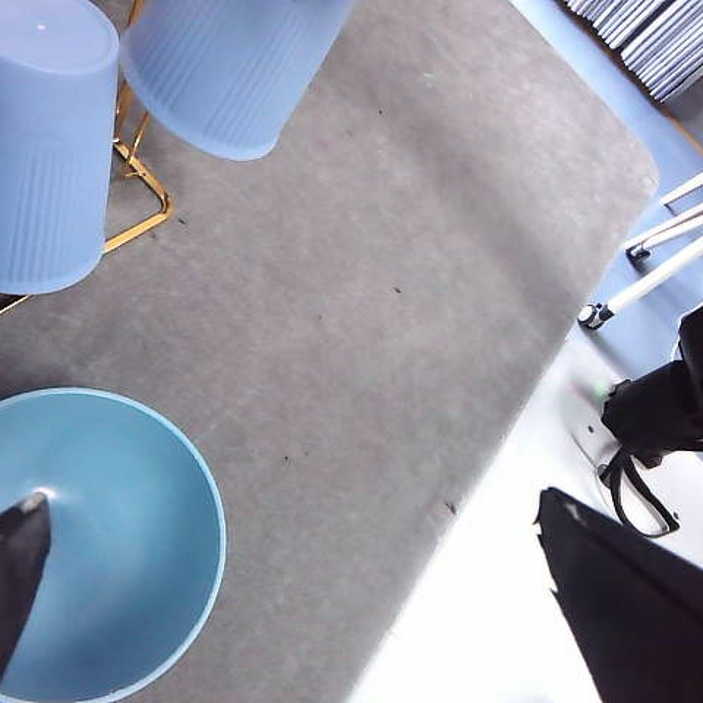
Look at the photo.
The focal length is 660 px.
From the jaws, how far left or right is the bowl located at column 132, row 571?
Looks like 7.4cm left.

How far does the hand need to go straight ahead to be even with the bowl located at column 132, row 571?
Close to 14.1cm.

